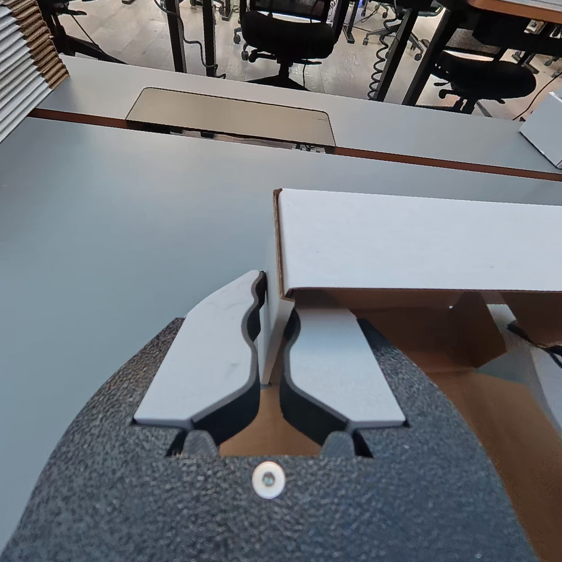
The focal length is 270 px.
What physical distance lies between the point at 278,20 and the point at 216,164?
175.6 cm

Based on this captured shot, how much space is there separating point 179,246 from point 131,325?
75 millimetres

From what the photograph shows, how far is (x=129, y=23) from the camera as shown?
2.60 meters

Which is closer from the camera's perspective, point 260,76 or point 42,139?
point 42,139

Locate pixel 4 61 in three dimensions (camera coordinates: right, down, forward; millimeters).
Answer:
(-275, -216, 269)

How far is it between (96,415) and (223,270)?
0.514 ft

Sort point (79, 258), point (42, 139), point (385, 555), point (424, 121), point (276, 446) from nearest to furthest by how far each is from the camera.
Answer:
point (385, 555)
point (276, 446)
point (79, 258)
point (42, 139)
point (424, 121)

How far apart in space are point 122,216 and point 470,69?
2192 mm

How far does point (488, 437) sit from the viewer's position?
166 millimetres

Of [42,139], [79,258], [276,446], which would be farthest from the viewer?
[42,139]

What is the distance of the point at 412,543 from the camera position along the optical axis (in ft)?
0.13

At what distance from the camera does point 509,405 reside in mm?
181

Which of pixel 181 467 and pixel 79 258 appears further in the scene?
pixel 79 258

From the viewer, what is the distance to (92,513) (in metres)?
0.04

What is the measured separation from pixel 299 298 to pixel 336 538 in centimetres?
7.3

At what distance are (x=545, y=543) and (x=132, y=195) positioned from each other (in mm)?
364

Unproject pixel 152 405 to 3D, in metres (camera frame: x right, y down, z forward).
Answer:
(-0.032, 0.031, 0.063)

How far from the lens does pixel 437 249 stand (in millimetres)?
93

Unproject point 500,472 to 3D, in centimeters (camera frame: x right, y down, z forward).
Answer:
(12.7, 11.1, 15.5)

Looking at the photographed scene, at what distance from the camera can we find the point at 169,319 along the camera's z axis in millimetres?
180

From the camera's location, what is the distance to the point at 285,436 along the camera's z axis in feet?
0.48

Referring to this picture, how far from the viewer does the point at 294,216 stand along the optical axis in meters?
0.10

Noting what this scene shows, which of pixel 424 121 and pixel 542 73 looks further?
pixel 542 73
